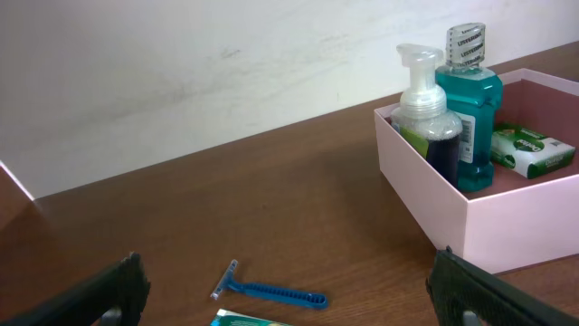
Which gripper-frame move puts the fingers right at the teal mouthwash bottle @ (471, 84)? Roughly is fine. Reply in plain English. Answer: 172 millimeters to the right, 18 millimeters up and 210 millimeters forward, gripper frame.
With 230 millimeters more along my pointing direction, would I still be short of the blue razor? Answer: nope
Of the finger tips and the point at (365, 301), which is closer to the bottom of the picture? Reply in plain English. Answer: The point at (365, 301) is nearer the bottom of the picture than the finger tips.
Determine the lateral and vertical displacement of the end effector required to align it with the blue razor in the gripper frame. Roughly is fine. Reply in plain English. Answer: Just 8 millimeters to the right and 159 millimeters down.
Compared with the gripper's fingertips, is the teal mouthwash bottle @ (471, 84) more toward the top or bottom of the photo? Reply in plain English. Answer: The teal mouthwash bottle @ (471, 84) is nearer the top of the photo than the gripper's fingertips.
